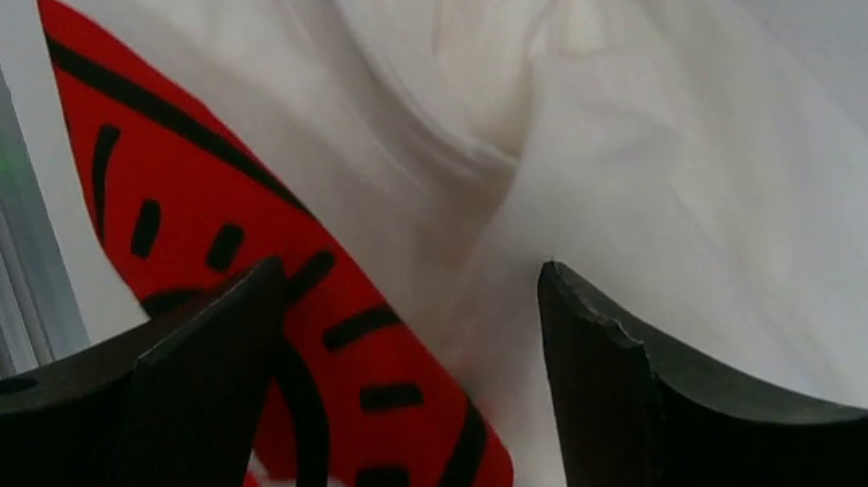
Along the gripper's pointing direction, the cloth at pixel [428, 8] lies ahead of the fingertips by nine centimetres.
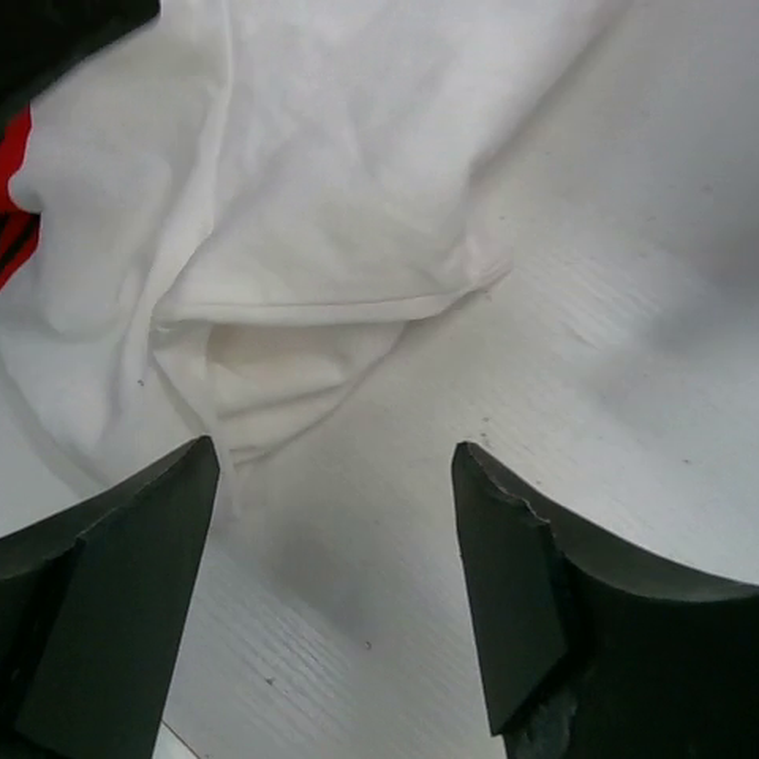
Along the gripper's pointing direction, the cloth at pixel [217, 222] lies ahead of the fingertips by nine centimetres.
